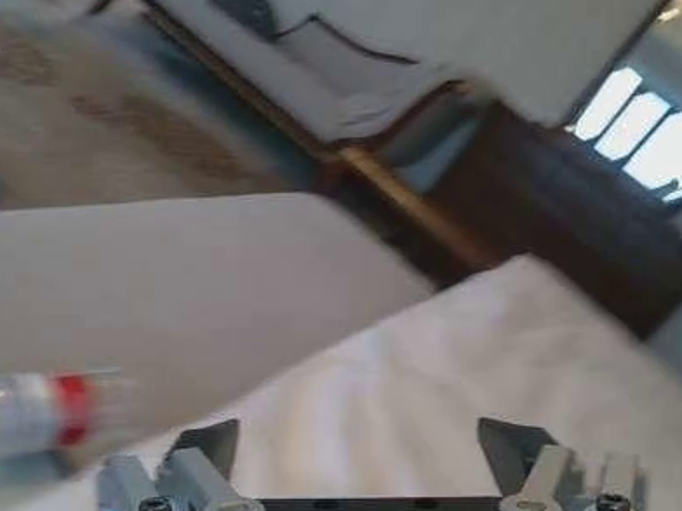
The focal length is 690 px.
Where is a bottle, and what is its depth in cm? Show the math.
Location: (2, 416)
Edges: (0, 376), (4, 456)
Size in the image = √((4 − 0)² + (456 − 376)²) = 80 px
True size ≈ 5.9 cm
Distance from the camera = focal length × true size ÷ size in the image = 690 × 5.9 ÷ 80 = 50.9 cm
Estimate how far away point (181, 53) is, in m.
3.90
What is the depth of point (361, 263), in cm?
144.6
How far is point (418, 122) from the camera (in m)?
2.93
